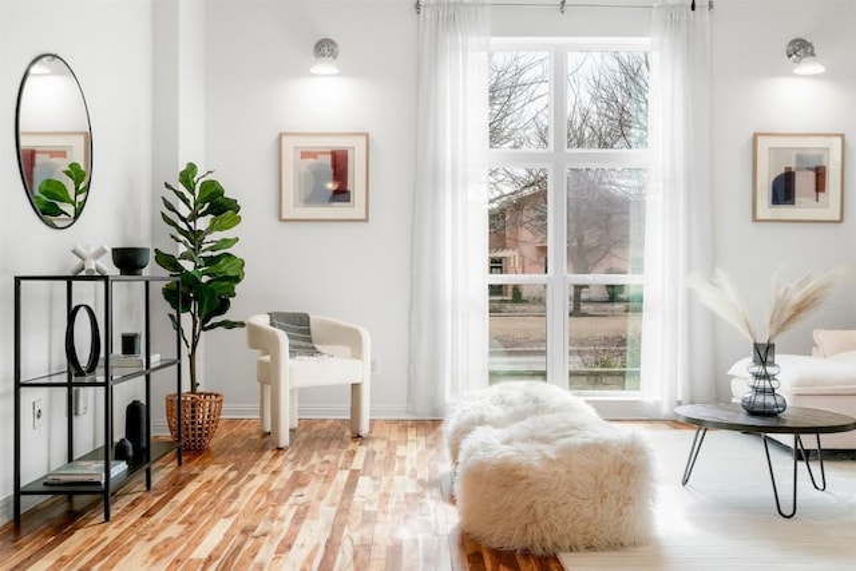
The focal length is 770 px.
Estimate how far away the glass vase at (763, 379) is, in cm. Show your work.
Opposite edges: (764, 342), (763, 416)
Actual size ≈ 32.4 cm
Size in the image = sqrt((764 - 763)^2 + (416 - 342)^2) = 74 px
Distance = focal length * actual size / size in the image = 770 * 32.4 / 74 = 337.1 cm
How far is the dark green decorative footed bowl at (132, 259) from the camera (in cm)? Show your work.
Opposite edges: (111, 258), (149, 258)
Actual size ≈ 18.2 cm
Size in the image = 149 - 111 = 38 px
Distance = focal length * actual size / size in the image = 770 * 18.2 / 38 = 368.8 cm
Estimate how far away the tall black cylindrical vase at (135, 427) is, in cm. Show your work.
Opposite edges: (135, 399), (135, 449)
Actual size ≈ 23.9 cm
Size in the image = 449 - 399 = 50 px
Distance = focal length * actual size / size in the image = 770 * 23.9 / 50 = 368.1 cm
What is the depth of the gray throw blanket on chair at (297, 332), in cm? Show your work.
Opposite edges: (268, 313), (325, 354)
Actual size ≈ 44.9 cm
Size in the image = sqrt((325 - 268)^2 + (354 - 313)^2) = 70 px
Distance = focal length * actual size / size in the image = 770 * 44.9 / 70 = 493.9 cm
